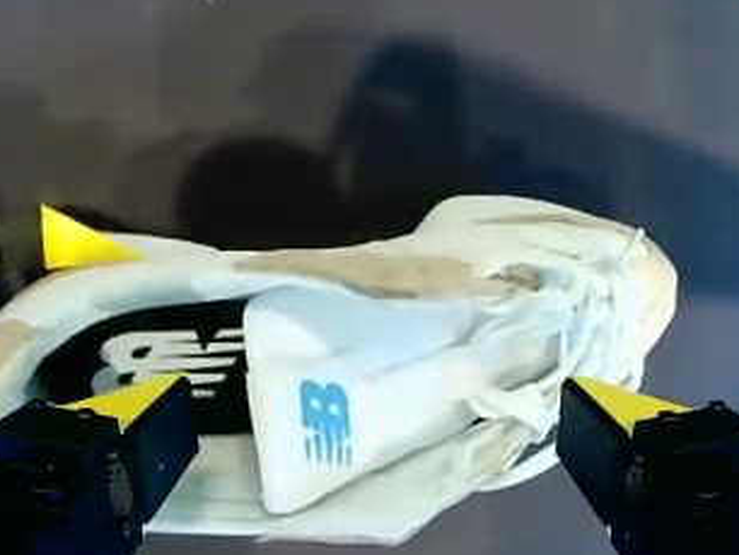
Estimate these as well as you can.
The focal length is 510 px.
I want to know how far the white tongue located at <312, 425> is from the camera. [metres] 0.120 m.
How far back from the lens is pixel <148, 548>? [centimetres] 21.3 cm.
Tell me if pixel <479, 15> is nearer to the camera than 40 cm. Yes.
